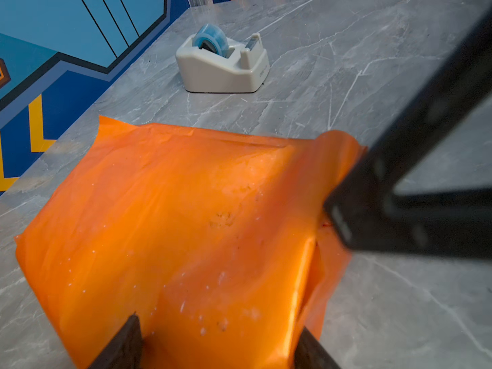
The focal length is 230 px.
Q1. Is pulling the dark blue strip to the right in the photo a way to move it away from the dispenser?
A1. No

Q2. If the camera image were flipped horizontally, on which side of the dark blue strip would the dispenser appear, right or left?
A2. Left

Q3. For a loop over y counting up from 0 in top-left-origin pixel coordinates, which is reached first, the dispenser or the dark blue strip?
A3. The dispenser

